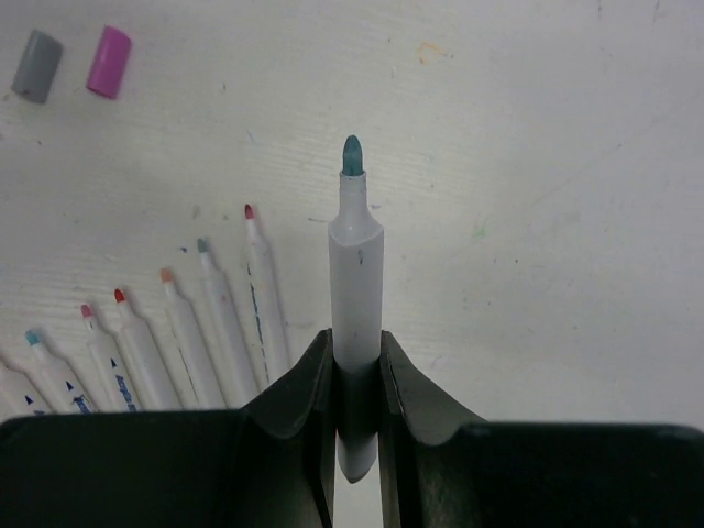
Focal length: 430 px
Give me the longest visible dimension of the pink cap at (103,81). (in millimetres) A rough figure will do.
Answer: roughly 32 mm
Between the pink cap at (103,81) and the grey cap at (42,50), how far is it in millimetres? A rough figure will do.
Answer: roughly 30 mm
